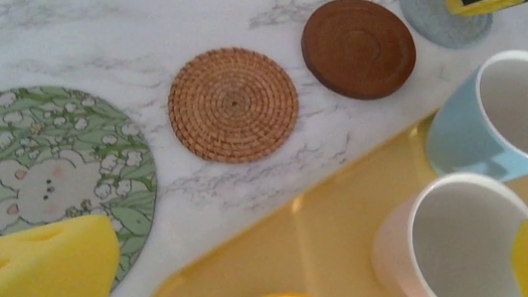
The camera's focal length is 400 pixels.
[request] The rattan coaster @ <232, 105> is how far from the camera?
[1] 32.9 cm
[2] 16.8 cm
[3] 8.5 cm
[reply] [1]
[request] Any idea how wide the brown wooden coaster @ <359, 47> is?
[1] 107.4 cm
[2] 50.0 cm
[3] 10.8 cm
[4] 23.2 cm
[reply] [3]
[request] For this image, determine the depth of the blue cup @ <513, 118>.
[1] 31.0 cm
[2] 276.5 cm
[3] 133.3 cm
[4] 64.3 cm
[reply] [1]
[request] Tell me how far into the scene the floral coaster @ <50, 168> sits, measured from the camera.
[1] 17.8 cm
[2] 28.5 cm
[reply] [2]
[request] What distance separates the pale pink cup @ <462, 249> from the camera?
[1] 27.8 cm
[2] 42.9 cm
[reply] [1]
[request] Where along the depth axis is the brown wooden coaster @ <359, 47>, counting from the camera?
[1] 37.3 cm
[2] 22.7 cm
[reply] [1]
